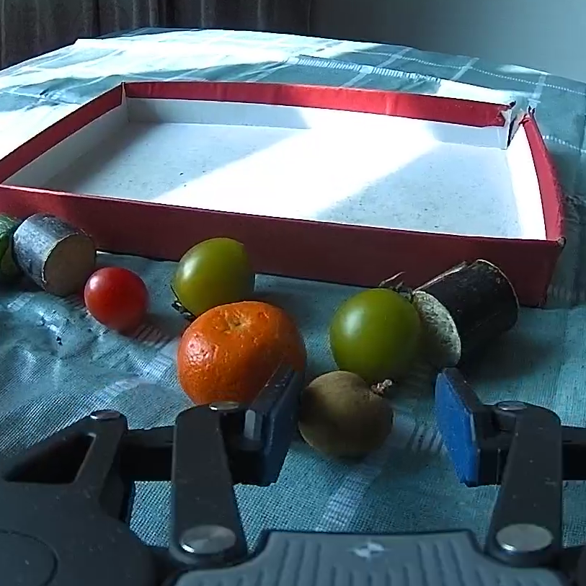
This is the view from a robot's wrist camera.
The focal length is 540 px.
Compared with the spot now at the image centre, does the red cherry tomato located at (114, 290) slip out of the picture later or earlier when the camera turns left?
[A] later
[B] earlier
[A] later
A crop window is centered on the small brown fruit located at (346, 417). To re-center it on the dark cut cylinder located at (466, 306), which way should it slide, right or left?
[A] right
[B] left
[A] right
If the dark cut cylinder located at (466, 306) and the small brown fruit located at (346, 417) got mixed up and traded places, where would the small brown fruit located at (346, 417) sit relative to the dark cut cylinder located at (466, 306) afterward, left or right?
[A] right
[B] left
[A] right
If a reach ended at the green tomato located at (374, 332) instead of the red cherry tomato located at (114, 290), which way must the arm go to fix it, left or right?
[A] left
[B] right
[A] left
